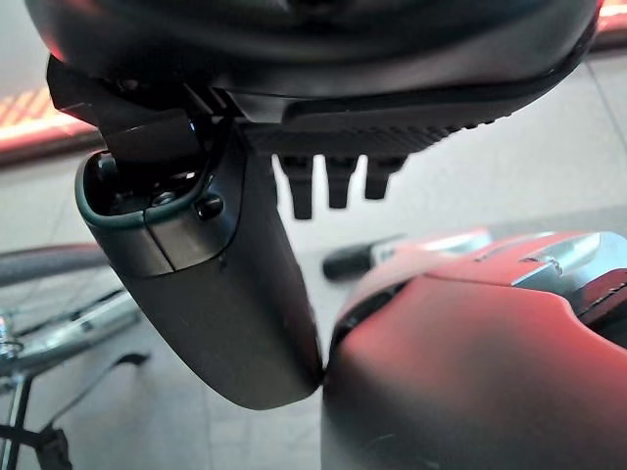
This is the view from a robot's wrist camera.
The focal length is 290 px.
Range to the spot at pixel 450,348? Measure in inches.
Close to 2.7 inches.
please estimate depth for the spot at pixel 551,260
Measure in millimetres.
About 85 millimetres from the camera.
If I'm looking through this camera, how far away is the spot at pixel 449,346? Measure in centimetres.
7.0 centimetres or so.
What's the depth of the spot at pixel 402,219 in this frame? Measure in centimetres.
It's about 58.9 centimetres away.
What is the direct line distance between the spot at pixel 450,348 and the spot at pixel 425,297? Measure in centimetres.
The distance is about 2.0 centimetres.
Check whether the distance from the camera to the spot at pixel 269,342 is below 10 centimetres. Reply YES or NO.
YES
